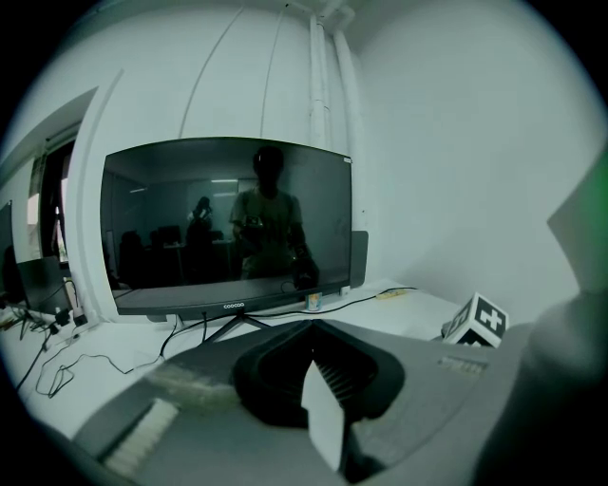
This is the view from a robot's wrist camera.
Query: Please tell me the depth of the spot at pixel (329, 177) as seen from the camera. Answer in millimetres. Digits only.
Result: 328
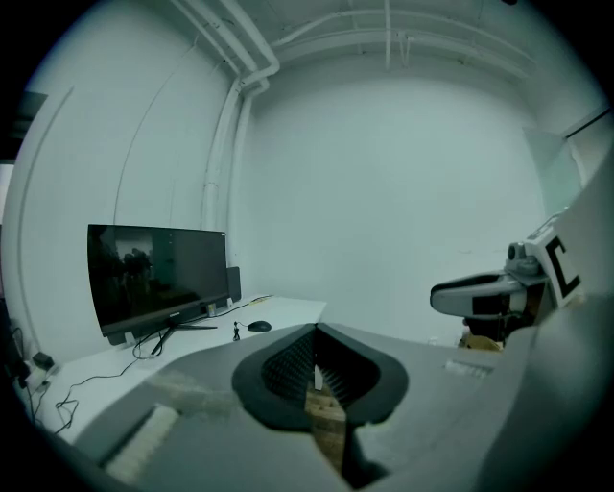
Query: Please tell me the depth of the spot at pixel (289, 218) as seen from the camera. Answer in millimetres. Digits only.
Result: 1065
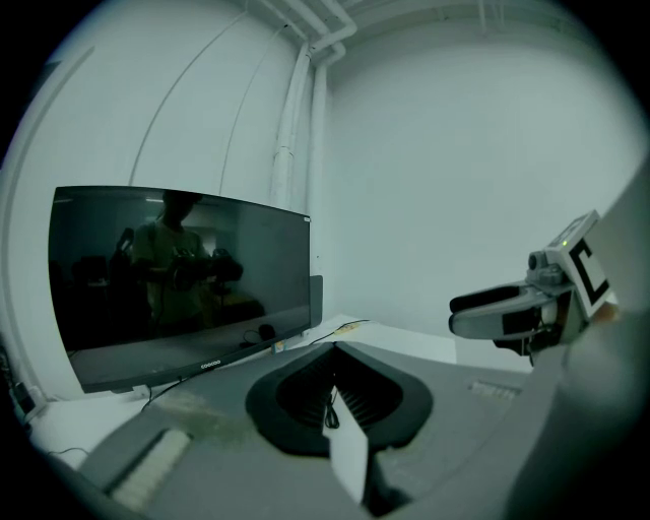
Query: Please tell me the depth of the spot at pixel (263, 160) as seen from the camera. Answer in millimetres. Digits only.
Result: 555
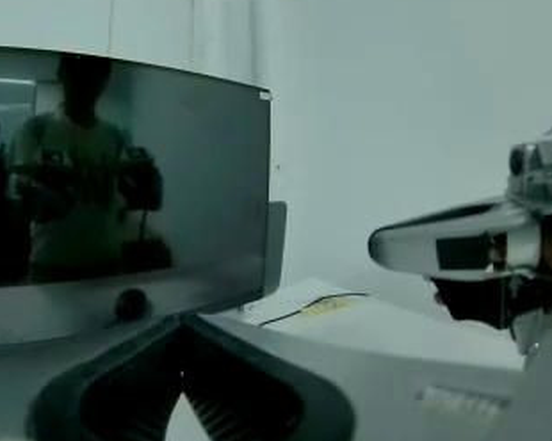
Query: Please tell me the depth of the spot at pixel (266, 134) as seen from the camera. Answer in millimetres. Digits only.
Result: 432
